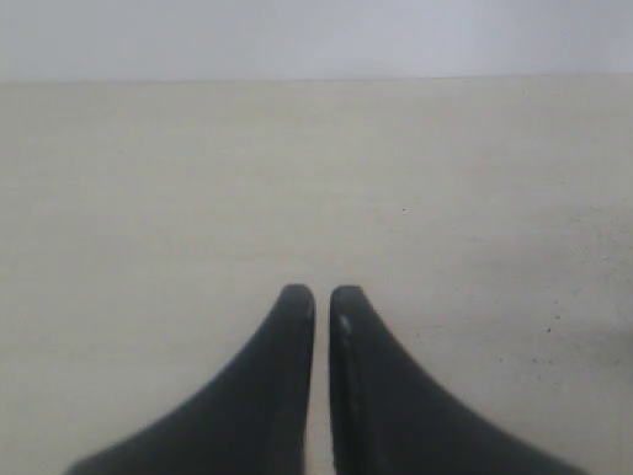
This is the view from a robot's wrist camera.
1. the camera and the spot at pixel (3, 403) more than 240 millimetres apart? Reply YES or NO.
YES
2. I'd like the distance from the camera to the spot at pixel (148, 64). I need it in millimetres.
around 659 millimetres
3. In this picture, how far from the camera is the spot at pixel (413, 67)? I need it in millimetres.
around 643 millimetres
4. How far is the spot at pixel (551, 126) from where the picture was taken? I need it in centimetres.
around 53.9 centimetres
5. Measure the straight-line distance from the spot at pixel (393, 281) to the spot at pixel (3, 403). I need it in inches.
around 9.0 inches
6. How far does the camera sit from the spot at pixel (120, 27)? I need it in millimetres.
around 636 millimetres
